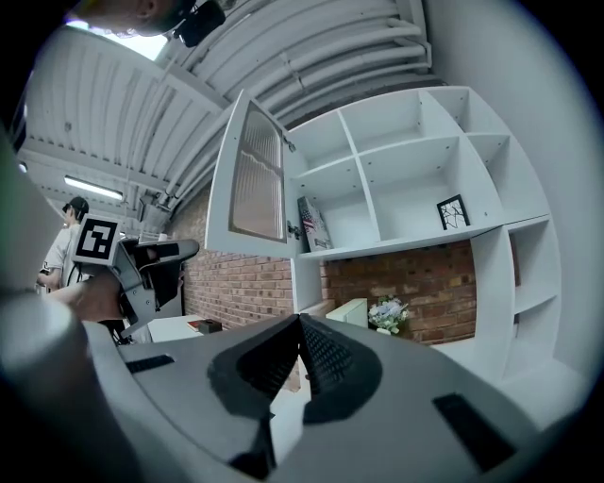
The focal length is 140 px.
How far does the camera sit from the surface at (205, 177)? Around 1695 mm
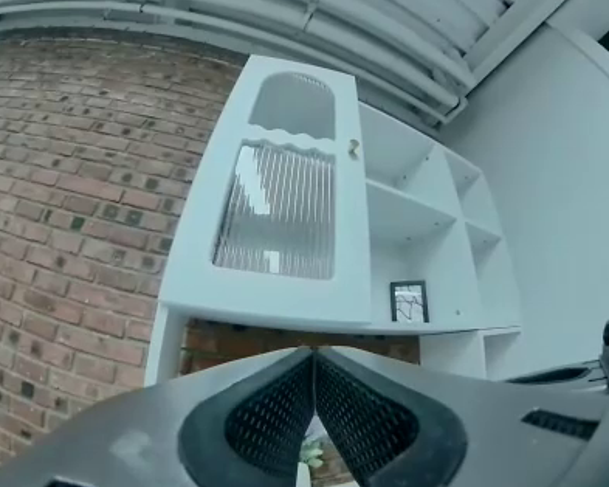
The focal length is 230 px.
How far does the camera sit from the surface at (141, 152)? Around 636 mm
